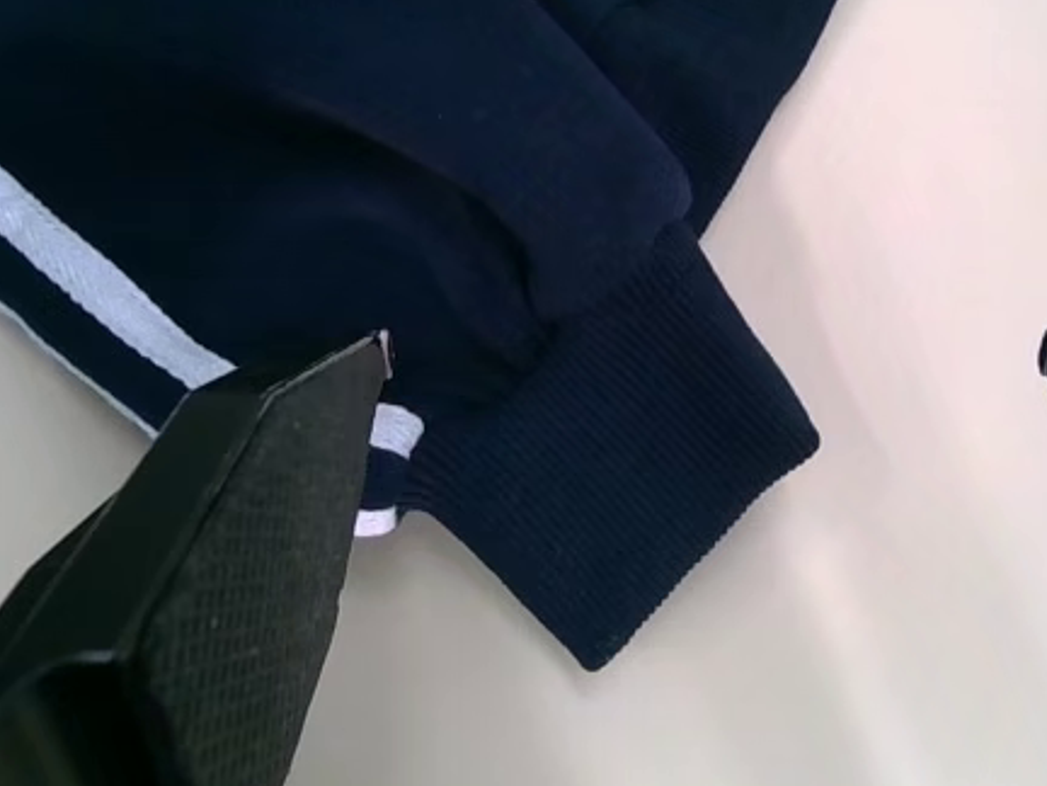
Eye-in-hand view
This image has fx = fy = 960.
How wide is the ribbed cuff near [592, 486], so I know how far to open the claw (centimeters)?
3.8cm.
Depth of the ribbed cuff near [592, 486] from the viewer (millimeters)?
148mm.
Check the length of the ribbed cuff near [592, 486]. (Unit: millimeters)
54mm.
